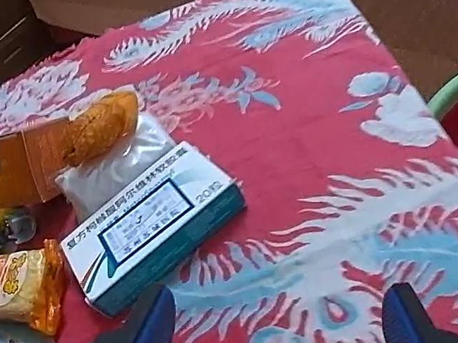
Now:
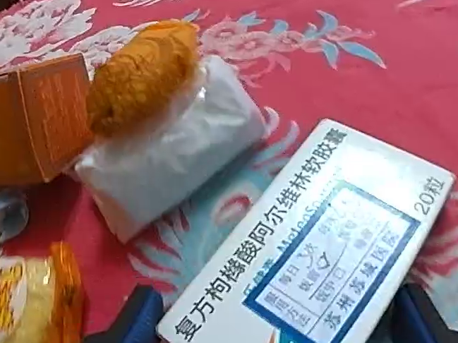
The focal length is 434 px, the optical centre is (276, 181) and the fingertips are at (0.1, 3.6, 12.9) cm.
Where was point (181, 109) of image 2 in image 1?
[125, 146]
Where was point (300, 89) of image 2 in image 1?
[215, 130]
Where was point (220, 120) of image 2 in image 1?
[144, 148]
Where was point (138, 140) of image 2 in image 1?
[95, 166]
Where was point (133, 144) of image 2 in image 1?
[92, 168]
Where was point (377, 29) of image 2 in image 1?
[282, 78]
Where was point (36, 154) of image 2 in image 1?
[36, 183]
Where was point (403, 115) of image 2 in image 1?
[282, 143]
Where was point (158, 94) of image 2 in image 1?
[102, 138]
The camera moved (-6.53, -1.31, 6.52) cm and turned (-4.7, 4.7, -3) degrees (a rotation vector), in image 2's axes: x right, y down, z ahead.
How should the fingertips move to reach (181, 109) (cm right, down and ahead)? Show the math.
Same point in image 1: (125, 146)
Lens distortion: too large to triangulate
Estimated depth ~ 14.8 cm
Right of the camera = (x - centre x) * depth / focal length = (181 - 276) * 14.8 / 434 = -3.2 cm
Down from the camera = (y - centre y) * depth / focal length = (109 - 181) * 14.8 / 434 = -2.5 cm
From the fingertips = (right, down, depth) - fingertips = (-3.2, -2.5, 14.8) - (0.1, 3.6, 12.9) = (-3.3, -6.1, 1.9) cm
Between the fingers? no
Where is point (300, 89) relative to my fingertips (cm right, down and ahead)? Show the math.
Same point in image 1: (215, 130)
Lens distortion: small
Without the rotation = (215, 130) rotated by (4.7, -4.7, 3) degrees = (181, 88)
Disparity in x = 181 - 300 = -119 px
Pixels from centre = 181 - 276 = -95 px
Depth = (focal length * move right - pixels from centre * move ahead) / disparity = (434 * (-6.53) - (-95) * 6.52) / (-119) = (-2834.02 - (-619.4)) / (-119) = -2214.62 / (-119) = 18.6 cm
Right of the camera = (x - centre x) * depth / focal length = (300 - 276) * 18.6 / 434 = 1.0 cm
Down from the camera = (y - centre y) * depth / focal length = (89 - 181) * 18.6 / 434 = -3.9 cm
From the fingertips = (right, down, depth) - fingertips = (1.0, -3.9, 18.6) - (0.1, 3.6, 12.9) = (0.9, -7.5, 5.7) cm
Between the fingers? no
